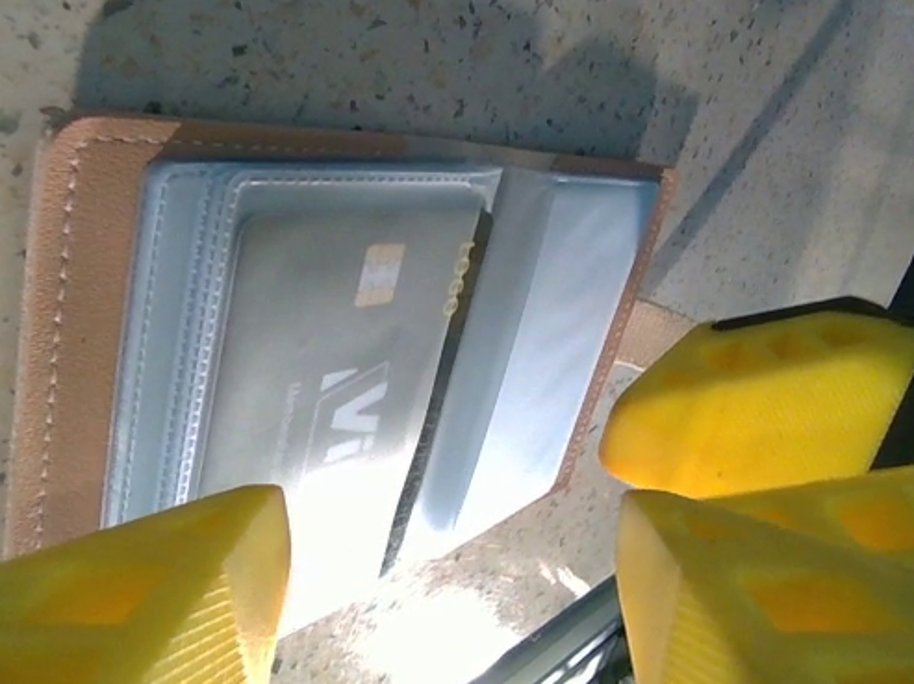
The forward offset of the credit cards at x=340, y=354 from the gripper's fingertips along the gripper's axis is 3.3 centimeters.
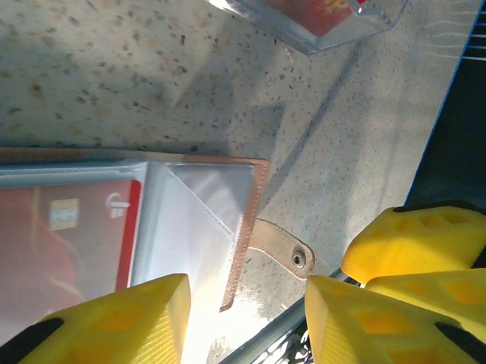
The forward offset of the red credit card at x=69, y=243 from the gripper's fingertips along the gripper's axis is 1.1 centimeters.
